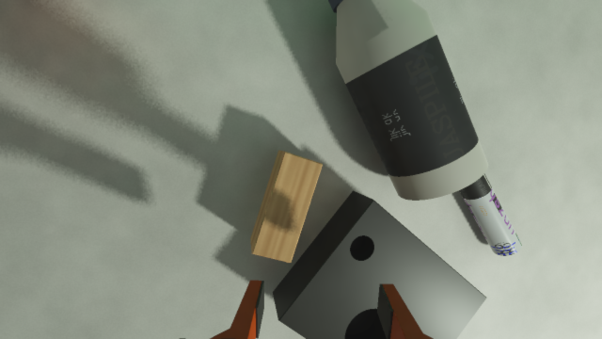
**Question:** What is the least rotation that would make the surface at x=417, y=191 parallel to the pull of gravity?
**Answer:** 28°

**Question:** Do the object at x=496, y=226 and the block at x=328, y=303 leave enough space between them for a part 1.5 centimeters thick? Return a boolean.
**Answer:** True

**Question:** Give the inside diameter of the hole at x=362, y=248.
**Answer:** 1.4 centimeters

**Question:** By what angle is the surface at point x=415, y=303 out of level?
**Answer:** 0°

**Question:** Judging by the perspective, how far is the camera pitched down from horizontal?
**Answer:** 77°

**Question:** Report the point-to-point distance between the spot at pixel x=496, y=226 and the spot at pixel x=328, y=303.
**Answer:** 12.3 centimeters

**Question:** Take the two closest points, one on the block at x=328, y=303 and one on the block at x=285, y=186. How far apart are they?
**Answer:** 1.3 centimeters

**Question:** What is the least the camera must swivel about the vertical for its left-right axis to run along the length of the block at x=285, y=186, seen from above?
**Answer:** 72°

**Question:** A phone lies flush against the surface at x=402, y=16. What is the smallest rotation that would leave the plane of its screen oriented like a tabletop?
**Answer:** 26°

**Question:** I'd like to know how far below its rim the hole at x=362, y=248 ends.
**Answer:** 1.5 centimeters

